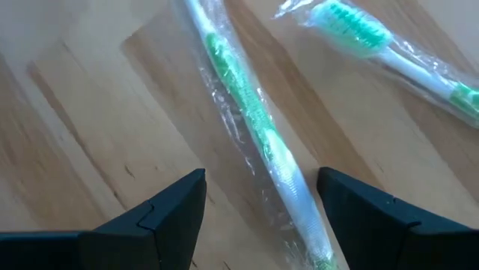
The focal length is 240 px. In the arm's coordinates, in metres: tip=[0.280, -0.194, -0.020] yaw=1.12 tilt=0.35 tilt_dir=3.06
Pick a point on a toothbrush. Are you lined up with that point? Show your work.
Toothbrush: pixel (232, 68)
Where the gripper would land: (267, 175)
Offset right in the picture: about -0.013 m
Offset up in the picture: about 0.045 m
Picture right, in the arm's axes = (cos(yaw), sin(yaw)) = (cos(1.12), sin(1.12)) = (0.436, 0.900)
Picture up, in the arm's axes = (-sin(yaw), cos(yaw)) = (-0.900, 0.436)
Move = offset right * picture right + offset up * picture up = -0.013 * (0.436, 0.900) + 0.045 * (-0.900, 0.436) = (-0.046, 0.008) m
Target = tip + move = (0.280, -0.194) + (-0.046, 0.008) = (0.234, -0.186) m
Length of the move = sqrt((-0.046)^2 + 0.008^2) = 0.047 m
Lined up (within 0.02 m)? 0.047 >= 0.02, so no
